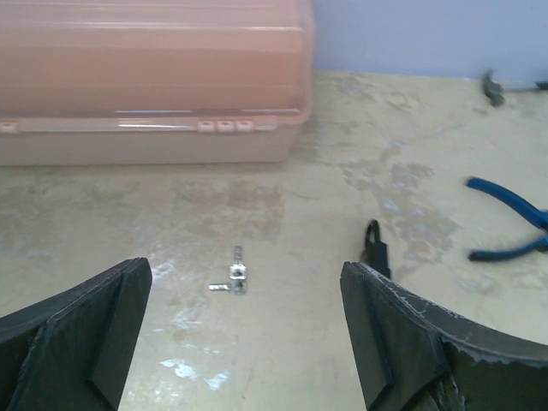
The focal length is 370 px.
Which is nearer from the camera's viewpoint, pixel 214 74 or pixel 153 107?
pixel 214 74

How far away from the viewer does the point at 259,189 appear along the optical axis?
1.589 feet

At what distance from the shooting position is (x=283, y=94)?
0.38 metres

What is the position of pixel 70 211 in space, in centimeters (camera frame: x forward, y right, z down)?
(45.0, -25.3, 0.7)

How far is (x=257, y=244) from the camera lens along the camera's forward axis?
1.473ft

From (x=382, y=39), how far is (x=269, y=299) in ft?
1.35

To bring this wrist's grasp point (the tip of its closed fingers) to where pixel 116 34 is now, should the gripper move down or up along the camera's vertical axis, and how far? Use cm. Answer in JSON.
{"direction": "up", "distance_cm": 17.1}

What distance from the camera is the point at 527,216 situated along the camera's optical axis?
48.9cm

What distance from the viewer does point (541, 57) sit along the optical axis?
58.0cm

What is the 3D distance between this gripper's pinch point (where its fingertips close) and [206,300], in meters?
0.29

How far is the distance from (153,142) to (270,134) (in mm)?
136

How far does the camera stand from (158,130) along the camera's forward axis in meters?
0.39

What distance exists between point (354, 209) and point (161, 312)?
268mm

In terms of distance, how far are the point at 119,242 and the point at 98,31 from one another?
235mm

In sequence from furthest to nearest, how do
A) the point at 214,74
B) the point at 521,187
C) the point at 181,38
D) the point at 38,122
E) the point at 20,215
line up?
1. the point at 521,187
2. the point at 20,215
3. the point at 38,122
4. the point at 214,74
5. the point at 181,38

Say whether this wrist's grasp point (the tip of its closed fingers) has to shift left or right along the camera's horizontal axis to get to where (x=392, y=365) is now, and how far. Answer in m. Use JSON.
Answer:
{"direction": "right", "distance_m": 0.042}

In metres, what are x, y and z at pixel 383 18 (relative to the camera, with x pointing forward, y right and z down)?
(0.522, 0.153, -0.263)

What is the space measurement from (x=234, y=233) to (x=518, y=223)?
373 millimetres

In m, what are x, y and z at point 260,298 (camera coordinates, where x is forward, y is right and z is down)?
(0.420, -0.016, 0.106)

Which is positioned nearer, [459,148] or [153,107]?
[153,107]

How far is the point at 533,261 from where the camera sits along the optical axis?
468mm

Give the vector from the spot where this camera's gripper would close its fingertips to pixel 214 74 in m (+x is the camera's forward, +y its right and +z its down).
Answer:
(0.200, -0.045, -0.148)

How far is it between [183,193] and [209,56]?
19.3 cm

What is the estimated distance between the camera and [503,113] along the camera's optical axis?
0.58 m

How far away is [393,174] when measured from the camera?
51.1 centimetres

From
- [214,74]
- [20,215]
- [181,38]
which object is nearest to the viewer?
[181,38]

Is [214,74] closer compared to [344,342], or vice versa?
[214,74]
